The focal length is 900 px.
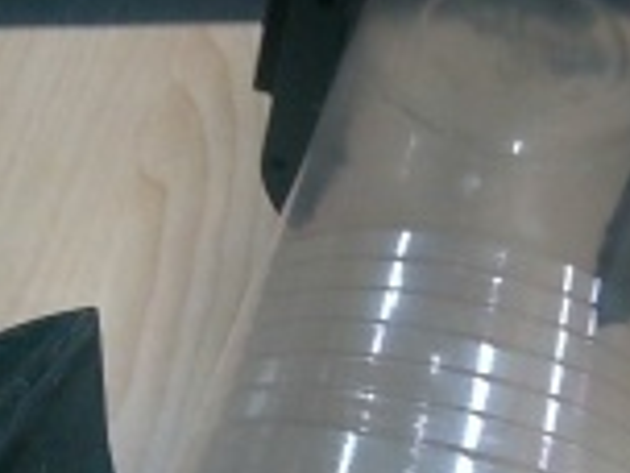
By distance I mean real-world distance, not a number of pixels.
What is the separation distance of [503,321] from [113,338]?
0.700 ft

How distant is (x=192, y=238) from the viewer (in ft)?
1.029

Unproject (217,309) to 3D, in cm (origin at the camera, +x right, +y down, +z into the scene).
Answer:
(-3.1, 2.4, 29.1)

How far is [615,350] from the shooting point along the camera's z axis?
0.312 ft

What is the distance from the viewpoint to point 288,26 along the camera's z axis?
13.1cm

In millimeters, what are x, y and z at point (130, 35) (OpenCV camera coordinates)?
(-79, -85, 402)

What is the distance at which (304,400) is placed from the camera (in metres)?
0.092

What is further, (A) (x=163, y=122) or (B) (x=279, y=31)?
(A) (x=163, y=122)

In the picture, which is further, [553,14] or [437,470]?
[553,14]

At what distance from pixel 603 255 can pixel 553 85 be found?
0.022 meters

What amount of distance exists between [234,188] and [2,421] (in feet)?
0.839

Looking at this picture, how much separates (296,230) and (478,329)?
0.088 feet

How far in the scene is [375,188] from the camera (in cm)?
10.3

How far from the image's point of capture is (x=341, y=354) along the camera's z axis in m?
0.093

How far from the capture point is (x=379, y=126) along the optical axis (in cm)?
10.8

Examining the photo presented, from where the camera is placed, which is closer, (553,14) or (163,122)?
(553,14)

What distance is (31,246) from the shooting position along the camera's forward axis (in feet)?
1.050

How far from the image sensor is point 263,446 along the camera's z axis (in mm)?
90

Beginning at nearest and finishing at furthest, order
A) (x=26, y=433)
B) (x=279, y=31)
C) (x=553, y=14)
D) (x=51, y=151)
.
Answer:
(x=26, y=433), (x=553, y=14), (x=279, y=31), (x=51, y=151)

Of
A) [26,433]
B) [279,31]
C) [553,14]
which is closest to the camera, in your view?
[26,433]

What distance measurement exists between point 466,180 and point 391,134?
11 millimetres

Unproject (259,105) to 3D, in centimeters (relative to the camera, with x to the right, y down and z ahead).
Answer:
(-2.1, -5.0, 35.9)

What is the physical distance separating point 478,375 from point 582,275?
0.017 metres
